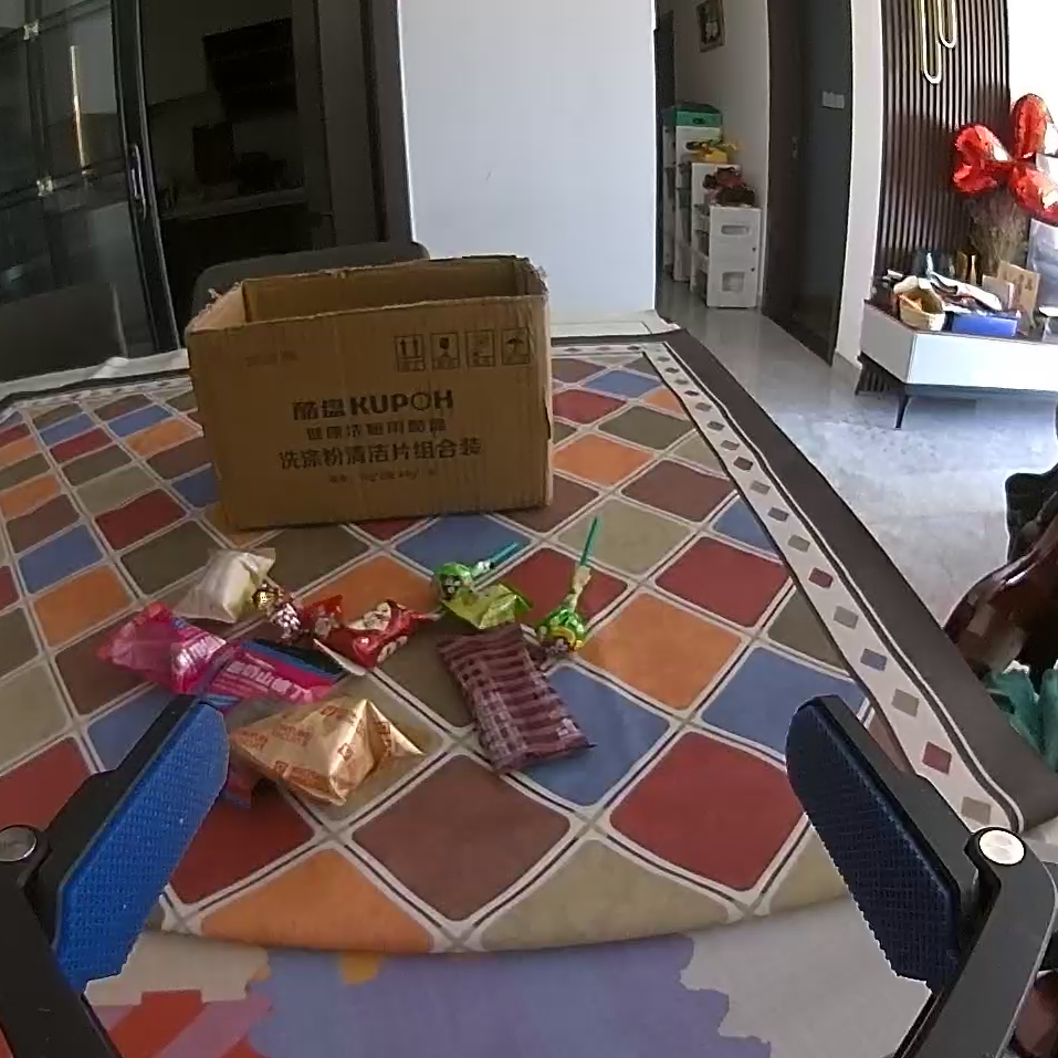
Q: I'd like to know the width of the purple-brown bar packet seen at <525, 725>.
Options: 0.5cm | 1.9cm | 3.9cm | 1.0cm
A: 3.9cm
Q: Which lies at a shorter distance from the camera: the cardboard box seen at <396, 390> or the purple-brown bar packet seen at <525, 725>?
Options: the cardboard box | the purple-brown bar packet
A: the purple-brown bar packet
